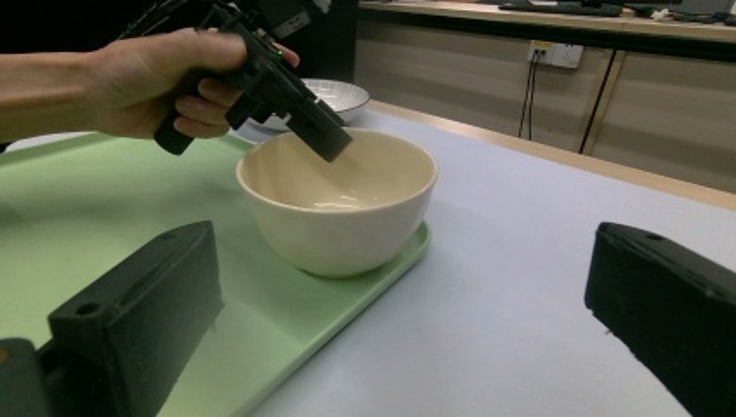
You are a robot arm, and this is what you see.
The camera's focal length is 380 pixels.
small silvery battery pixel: No small silvery battery in view.
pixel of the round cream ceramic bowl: (339, 198)
